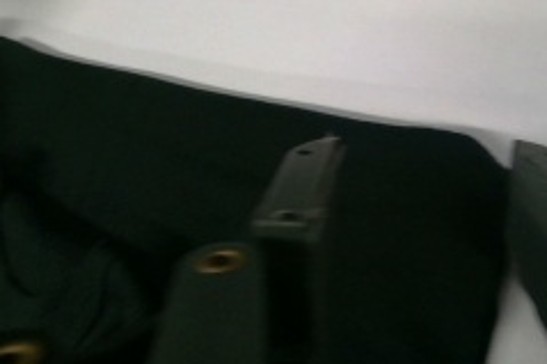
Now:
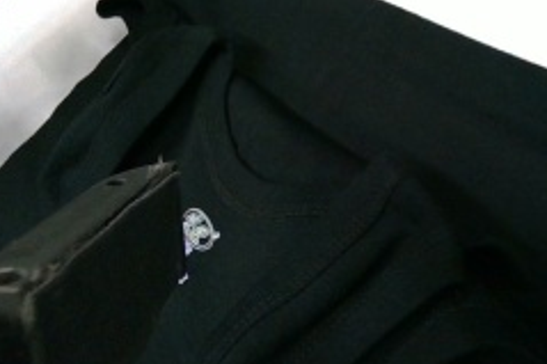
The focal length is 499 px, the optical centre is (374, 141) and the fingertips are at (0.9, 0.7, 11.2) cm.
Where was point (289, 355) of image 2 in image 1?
out of view
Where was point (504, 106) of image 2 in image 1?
[223, 149]
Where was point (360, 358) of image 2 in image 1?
out of view
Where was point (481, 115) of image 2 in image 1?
[206, 165]
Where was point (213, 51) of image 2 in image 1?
out of view
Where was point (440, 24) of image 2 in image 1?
[180, 80]
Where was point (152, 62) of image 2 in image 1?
out of view
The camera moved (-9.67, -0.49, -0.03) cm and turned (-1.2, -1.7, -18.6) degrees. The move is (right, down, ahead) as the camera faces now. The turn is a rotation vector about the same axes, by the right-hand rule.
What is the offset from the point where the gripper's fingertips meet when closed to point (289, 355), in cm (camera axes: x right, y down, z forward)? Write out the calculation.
Same point in image 1: out of view, so can't triangulate
Depth by eye: about 17.0 cm
Right of the camera = (x - centre x) * depth / focal length = (289 - 374) * 17.0 / 499 = -2.9 cm
Down from the camera = (y - centre y) * depth / focal length = (355 - 141) * 17.0 / 499 = 7.3 cm
Offset = (right, down, depth) - fingertips = (-2.9, 7.3, 17.0) - (0.9, 0.7, 11.2) = (-3.8, 6.6, 5.8) cm
If I closed now, would that point be between the fingertips? no
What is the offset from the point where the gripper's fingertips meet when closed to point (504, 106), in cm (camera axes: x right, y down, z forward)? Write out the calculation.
Same point in image 1: (223, 149)
Lens distortion: small
Without the rotation = (223, 149) rotated by (1.2, 1.7, 18.6) degrees = (246, 93)
Parallax in x = 246 - 504 = -258 px
Pixels from centre = 246 - 374 = -128 px
Depth = (focal length * move right - pixels from centre * move ahead) / parallax = (499 * (-9.67) - (-128) * (-0.03)) / (-258) = (-4825.33 - 3.84) / (-258) = -4829.17 / (-258) = 18.7 cm
Right of the camera = (x - centre x) * depth / focal length = (504 - 374) * 18.7 / 499 = 4.9 cm
Down from the camera = (y - centre y) * depth / focal length = (106 - 141) * 18.7 / 499 = -1.3 cm
Offset = (right, down, depth) - fingertips = (4.9, -1.3, 18.7) - (0.9, 0.7, 11.2) = (4.0, -2.0, 7.5) cm
If I closed now, would that point be between the fingertips? no
